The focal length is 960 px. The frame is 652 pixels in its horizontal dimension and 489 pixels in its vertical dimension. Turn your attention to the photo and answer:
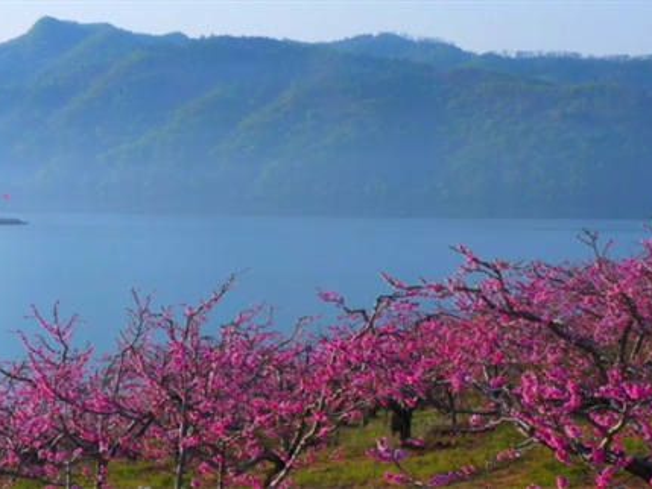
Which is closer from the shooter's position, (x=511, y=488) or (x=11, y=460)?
(x=11, y=460)

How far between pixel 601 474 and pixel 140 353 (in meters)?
3.34

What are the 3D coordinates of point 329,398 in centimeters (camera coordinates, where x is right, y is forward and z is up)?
(2, 666, -107)

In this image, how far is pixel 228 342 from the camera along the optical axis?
7.32m

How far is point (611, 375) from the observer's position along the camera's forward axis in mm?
5524

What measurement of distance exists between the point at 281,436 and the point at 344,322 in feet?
13.3

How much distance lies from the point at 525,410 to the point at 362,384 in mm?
1642

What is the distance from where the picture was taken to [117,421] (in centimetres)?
743

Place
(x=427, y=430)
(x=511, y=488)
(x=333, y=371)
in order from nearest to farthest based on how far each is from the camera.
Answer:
(x=333, y=371), (x=511, y=488), (x=427, y=430)

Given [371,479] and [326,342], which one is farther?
[371,479]

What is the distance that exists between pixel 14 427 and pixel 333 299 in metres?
2.54

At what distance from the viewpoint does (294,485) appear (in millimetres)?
9835

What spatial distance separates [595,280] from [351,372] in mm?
3652

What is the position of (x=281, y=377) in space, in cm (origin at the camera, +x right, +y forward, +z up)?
(-33, 733, -101)

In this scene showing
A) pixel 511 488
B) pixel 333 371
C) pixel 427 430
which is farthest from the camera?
pixel 427 430

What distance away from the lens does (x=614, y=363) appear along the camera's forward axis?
6204 mm

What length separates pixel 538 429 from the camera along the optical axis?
205 inches

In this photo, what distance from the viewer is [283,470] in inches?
259

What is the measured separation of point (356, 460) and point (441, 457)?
1164 millimetres

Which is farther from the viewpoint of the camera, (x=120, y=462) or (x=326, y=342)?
(x=120, y=462)

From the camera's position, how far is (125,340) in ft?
29.3

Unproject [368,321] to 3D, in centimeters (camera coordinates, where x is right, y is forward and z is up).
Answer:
(29, 662, -53)

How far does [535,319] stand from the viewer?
5497mm
